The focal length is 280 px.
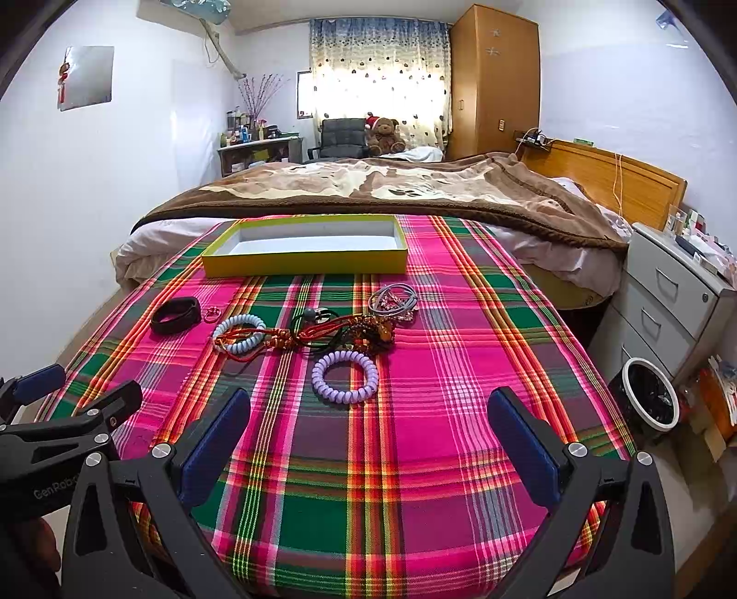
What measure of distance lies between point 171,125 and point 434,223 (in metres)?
2.101

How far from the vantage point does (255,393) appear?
20.2 centimetres

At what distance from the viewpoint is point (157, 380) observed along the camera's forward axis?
0.200 m

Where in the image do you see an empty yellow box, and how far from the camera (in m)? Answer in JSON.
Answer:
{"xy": [304, 264], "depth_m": 0.347}

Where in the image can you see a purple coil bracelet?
[346, 370]

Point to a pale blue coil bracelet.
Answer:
(240, 333)

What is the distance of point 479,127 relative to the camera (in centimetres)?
168.7

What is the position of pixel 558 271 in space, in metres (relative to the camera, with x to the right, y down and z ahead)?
(0.570, -0.112, 0.697)

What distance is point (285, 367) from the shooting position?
227 millimetres

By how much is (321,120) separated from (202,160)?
1.215m

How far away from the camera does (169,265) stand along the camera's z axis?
0.385m

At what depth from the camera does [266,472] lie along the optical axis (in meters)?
0.148

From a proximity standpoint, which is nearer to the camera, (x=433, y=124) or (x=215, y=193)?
(x=215, y=193)

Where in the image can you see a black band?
(176, 314)

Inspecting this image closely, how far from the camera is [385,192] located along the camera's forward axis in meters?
1.027

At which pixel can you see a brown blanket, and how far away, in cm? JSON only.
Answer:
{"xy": [392, 184], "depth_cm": 116.1}

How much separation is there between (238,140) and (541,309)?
2.870 meters

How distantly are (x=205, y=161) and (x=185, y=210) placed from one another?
1777 millimetres

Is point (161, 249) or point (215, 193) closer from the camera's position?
point (161, 249)

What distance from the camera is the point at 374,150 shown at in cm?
235.6

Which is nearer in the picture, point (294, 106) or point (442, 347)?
point (442, 347)

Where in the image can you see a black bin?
[650,399]

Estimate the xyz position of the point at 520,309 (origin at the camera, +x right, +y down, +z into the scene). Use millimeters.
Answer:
(181, 0, 299)
